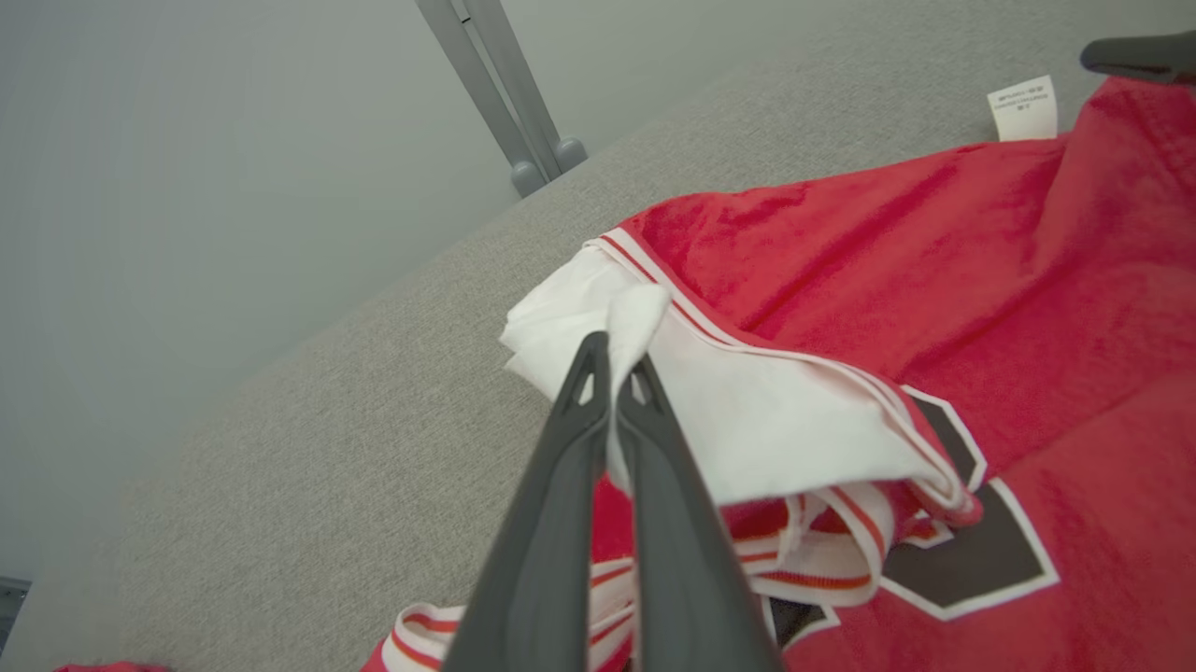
Looking at the white care label, how wide is it? (in centimetres) Leave out the unit.
=> 2.7
Find which of the white care label and the garment at <974, 272> lies farther from the camera.
=> white care label
